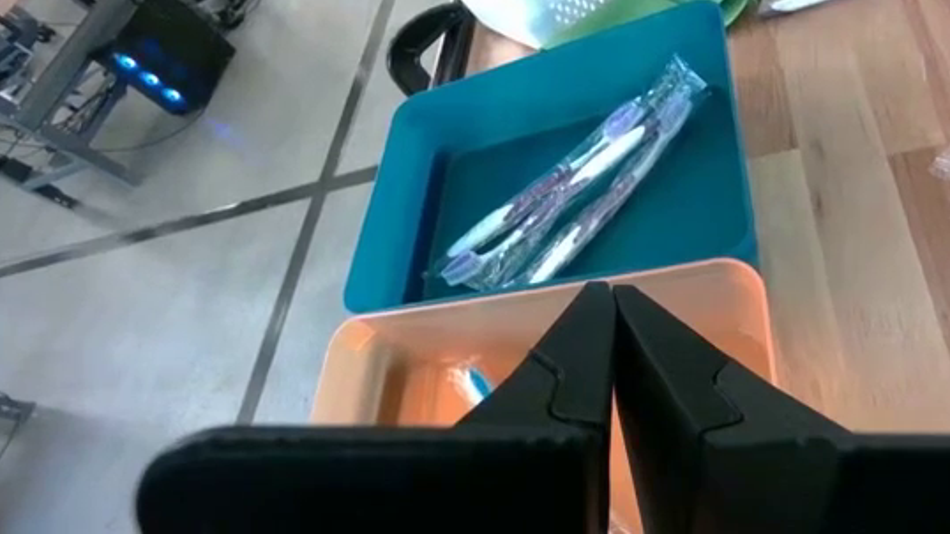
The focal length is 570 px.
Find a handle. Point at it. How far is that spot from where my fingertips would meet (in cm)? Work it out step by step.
Where the fingertips would meet: at (611, 320), depth ~ 11.0 cm
Handle: at (445, 22), depth ~ 57.3 cm
Ahead = object depth - fingertip depth = 57.3 - 11.0 = 46.3 cm
Right of the fingertips ~ -12.3 cm
Down from the fingertips ~ -21.8 cm
Distance = sqrt(ahead**2 + right**2 + down**2) = sqrt(46.3**2 + (-12.3)**2 + (-21.8)**2) = 52.6 cm
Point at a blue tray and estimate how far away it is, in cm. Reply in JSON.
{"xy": [481, 133], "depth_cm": 46.7}
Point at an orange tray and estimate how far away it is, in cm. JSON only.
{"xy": [396, 350], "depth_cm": 37.6}
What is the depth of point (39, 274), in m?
3.111
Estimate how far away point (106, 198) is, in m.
3.245
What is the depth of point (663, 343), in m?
0.079
